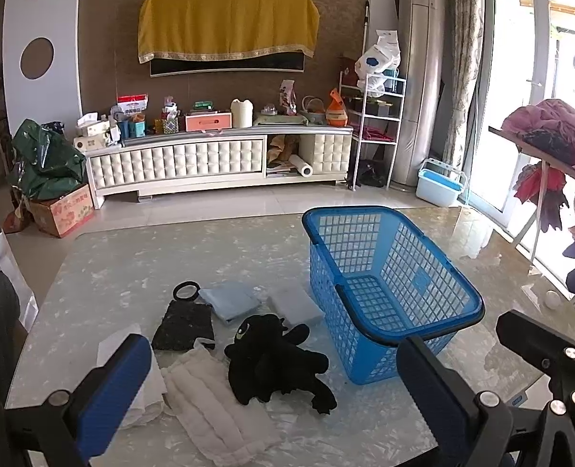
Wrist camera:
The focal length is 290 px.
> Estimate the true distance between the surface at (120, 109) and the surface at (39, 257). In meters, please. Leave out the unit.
0.95
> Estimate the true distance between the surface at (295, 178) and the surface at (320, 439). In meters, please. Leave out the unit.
1.72
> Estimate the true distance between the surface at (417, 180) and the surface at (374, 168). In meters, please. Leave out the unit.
0.35
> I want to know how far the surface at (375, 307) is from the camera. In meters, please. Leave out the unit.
0.45
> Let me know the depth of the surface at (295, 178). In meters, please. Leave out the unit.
1.88
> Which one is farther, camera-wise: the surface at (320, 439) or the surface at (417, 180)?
surface at (417, 180)
